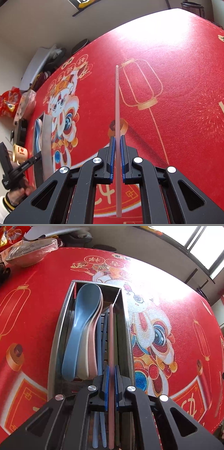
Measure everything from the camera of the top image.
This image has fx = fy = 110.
Looking at this photo, what's the depth of the point at x=85, y=122?
A. 5.2 cm
B. 25.7 cm
C. 15.1 cm
D. 8.9 cm
B.
Depth reading at the point at x=108, y=179?
A. 16.9 cm
B. 10.0 cm
C. 3.5 cm
D. 5.9 cm
D.
Work out how far the box at x=47, y=134 is from the point at x=154, y=126.
A. 32.1 cm
B. 16.6 cm
C. 120.4 cm
D. 62.2 cm
A.
What's the z-distance of the point at x=49, y=161 from the camera?
A. 26.4 cm
B. 38.0 cm
A.
From this vantage point, how far off is the point at x=173, y=120?
A. 6.4 cm
B. 15.6 cm
C. 10.0 cm
B.
At what distance from the camera does the box at x=47, y=134 appear?
A. 18.3 cm
B. 11.1 cm
C. 30.3 cm
C.
